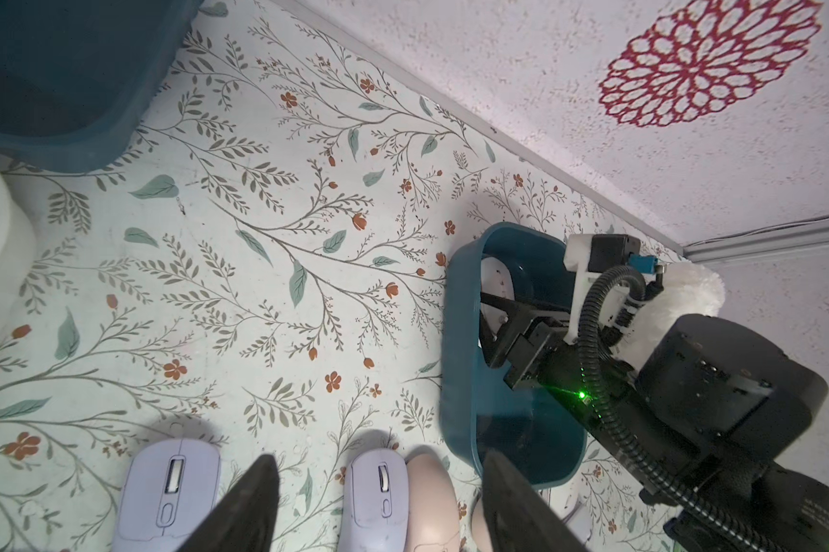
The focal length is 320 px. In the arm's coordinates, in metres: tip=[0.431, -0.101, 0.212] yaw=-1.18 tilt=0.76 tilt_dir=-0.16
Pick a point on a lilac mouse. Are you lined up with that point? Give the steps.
Lilac mouse: at (375, 511)
Going straight down, the gripper lands at: (279, 386)
Gap right in the picture ~ 0.077 m
Gap up in the picture ~ -0.096 m
Picture right, in the arm's axes = (cos(yaw), sin(yaw)) = (cos(-1.18), sin(-1.18)) = (0.381, -0.925)
Picture up, in the arm's axes = (-sin(yaw), cos(yaw)) = (0.925, 0.381)
Move = gap right * picture right + gap up * picture up = 0.077 * (0.381, -0.925) + (-0.096) * (0.925, 0.381) = (-0.059, -0.108) m
Goal = tip + move = (0.431, -0.101) + (-0.059, -0.108) = (0.372, -0.209) m
Length of the move = sqrt((-0.059)**2 + (-0.108)**2) = 0.123 m
Lined up (within 0.02 m)? 0.123 >= 0.02, so no
